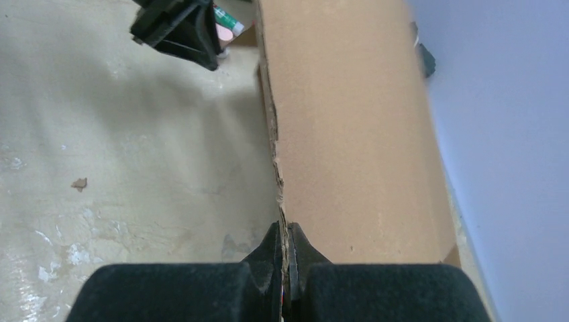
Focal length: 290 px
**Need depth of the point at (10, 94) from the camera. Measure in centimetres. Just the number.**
32.2

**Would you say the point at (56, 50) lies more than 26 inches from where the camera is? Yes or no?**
No.

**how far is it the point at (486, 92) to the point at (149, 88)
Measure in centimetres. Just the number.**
56.6

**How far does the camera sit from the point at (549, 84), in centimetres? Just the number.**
44.9

